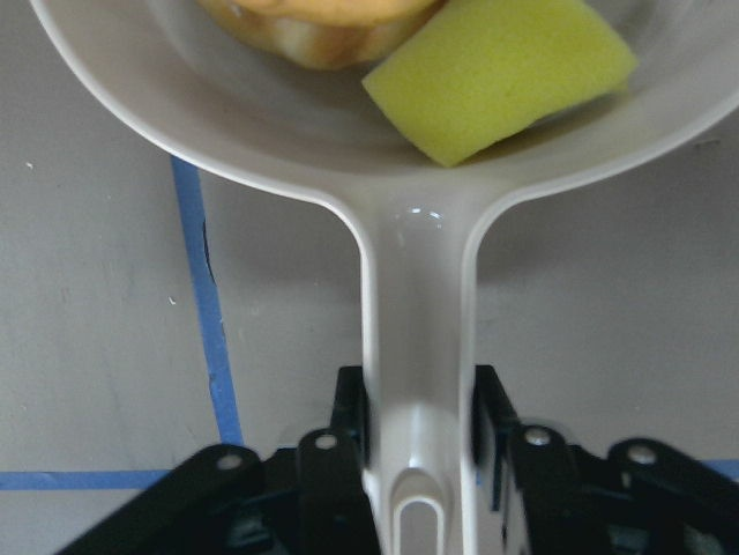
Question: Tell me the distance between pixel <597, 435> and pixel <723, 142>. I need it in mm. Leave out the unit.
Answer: 126

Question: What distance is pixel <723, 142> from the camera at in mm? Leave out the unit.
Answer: 197

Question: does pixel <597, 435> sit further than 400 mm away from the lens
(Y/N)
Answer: N

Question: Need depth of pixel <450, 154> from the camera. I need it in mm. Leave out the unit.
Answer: 163

